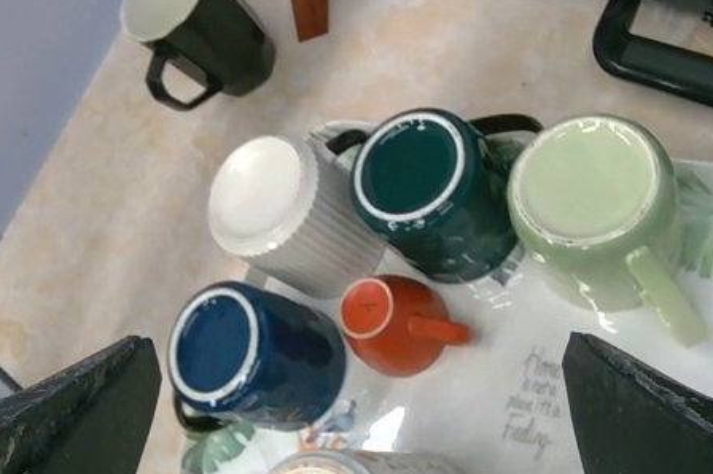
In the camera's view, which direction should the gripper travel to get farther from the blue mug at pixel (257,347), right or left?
right
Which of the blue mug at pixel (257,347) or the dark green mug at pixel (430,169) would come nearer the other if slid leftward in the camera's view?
the dark green mug
